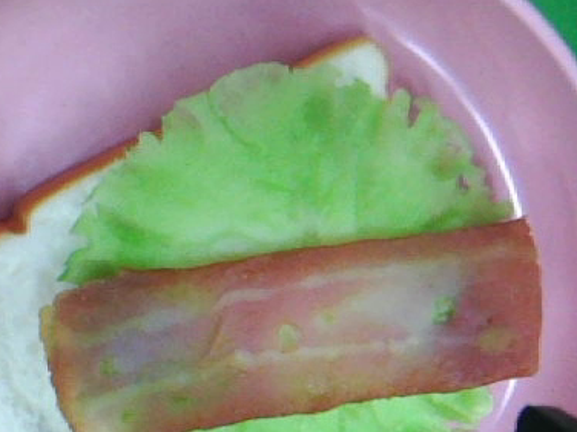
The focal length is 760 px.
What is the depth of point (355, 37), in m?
0.189
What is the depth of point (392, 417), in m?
0.204
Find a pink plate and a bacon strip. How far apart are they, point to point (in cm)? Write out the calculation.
Pink plate: at (59, 54), depth ≈ 18.7 cm
Bacon strip: at (160, 354), depth ≈ 18.7 cm
Gap in the image plane ≈ 7.8 cm
Depth gap = 18.7 - 18.7 = 0.0 cm
Straight-line distance = √(gap in the image plane² + depth gap²) = √(7.8² + 0.0²) = 7.8 cm
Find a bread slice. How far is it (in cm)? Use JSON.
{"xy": [6, 262], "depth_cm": 18.6}
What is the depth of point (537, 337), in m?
0.197
